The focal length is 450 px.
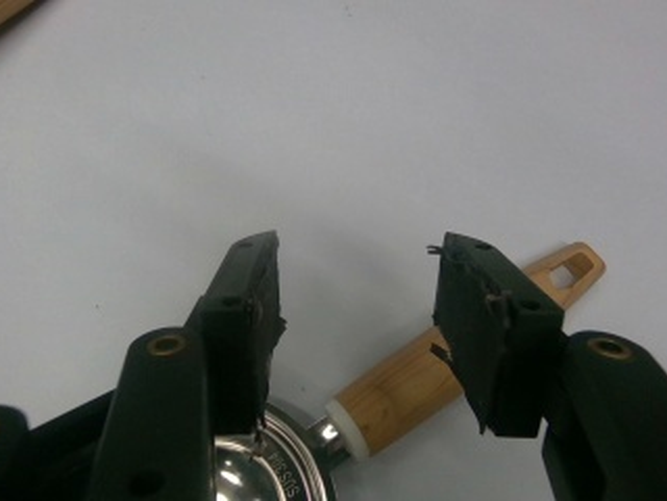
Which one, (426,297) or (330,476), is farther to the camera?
(426,297)

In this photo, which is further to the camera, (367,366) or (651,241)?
(651,241)

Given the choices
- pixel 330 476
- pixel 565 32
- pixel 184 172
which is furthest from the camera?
pixel 565 32

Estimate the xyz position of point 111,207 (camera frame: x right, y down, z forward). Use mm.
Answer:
(-89, -17, 176)

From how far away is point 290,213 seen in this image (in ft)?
0.607

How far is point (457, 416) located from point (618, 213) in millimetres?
120

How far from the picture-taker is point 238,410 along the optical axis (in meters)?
0.078

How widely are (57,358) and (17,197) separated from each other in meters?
0.069

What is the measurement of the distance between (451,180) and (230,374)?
15.2cm

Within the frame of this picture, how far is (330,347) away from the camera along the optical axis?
16.6cm

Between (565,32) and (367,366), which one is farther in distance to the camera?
(565,32)

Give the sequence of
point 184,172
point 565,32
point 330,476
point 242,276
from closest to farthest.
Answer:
point 242,276
point 330,476
point 184,172
point 565,32

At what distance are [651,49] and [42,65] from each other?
0.309 meters

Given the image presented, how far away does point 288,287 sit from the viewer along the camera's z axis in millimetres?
173

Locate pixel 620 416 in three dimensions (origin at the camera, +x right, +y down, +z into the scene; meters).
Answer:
(0.036, 0.021, 0.058)

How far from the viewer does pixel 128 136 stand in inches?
7.49

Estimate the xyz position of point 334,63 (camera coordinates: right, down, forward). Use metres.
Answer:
(0.000, -0.091, 0.220)

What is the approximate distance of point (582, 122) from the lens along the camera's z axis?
0.734 ft

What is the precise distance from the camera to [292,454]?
13.9cm

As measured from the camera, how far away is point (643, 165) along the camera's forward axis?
218mm

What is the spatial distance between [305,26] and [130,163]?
11.3 centimetres

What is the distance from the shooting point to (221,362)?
75mm

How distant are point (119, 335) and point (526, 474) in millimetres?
149
